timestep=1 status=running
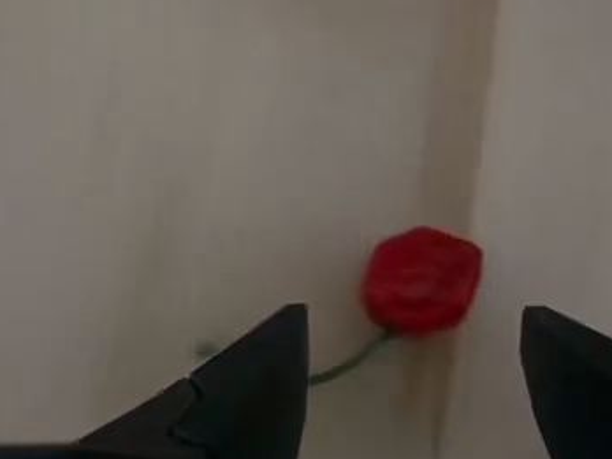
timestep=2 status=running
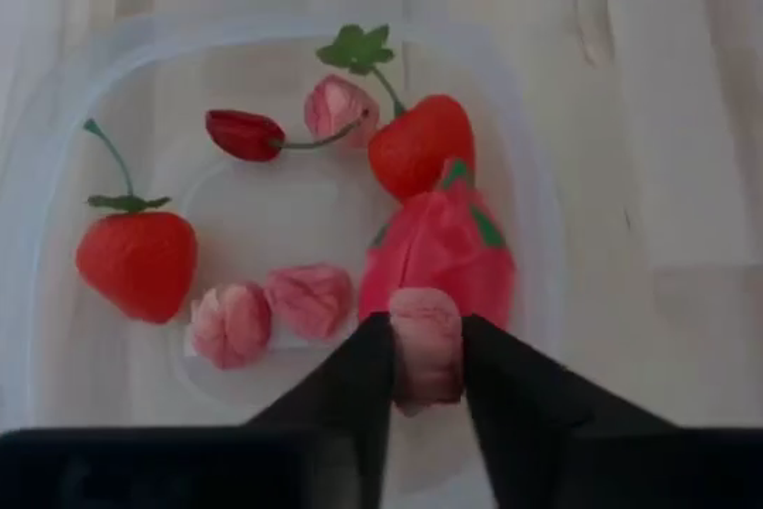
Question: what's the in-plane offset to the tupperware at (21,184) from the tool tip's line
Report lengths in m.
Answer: Left 0.176m, then up 0.017m

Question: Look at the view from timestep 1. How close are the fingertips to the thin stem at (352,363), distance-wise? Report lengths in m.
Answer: 0.023m

